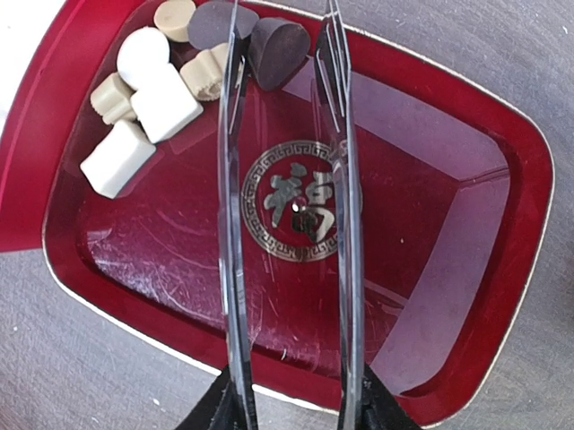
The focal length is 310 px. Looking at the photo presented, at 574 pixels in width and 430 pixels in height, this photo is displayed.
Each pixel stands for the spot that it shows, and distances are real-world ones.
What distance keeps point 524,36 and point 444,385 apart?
224 millimetres

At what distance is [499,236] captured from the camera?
0.444 feet

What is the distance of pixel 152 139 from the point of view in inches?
4.87

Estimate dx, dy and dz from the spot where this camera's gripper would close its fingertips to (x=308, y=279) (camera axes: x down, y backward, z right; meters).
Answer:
(-0.024, -0.045, 0.006)

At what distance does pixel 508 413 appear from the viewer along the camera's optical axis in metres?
0.135

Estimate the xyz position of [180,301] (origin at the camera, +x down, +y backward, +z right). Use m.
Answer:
(0.044, -0.139, -0.054)

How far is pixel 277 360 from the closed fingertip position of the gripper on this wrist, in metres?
0.049

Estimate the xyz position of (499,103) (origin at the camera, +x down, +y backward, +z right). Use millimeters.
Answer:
(-53, -117, 101)

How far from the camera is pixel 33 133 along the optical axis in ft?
0.322

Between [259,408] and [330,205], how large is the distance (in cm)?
11.3

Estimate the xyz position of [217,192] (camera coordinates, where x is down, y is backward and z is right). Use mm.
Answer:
(-10, -139, -34)

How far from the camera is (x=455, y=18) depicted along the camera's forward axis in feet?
0.455

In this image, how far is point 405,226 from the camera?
0.137 meters

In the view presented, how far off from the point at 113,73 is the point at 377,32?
0.139m

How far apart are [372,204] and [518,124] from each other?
9.0 centimetres

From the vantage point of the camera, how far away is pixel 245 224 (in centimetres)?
13.8

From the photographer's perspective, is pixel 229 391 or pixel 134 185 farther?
pixel 134 185

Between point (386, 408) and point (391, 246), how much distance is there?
8.6cm

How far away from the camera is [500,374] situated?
136 mm

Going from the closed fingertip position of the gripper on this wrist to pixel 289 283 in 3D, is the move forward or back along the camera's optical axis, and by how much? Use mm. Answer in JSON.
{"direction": "forward", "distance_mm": 46}

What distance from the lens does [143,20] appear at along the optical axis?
12.5 centimetres

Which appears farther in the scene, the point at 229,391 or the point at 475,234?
the point at 475,234

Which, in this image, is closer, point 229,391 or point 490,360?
point 229,391

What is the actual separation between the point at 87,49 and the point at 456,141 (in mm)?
188

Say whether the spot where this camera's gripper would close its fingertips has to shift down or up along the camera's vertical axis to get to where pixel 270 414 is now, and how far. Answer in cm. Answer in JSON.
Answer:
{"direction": "down", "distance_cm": 5.4}
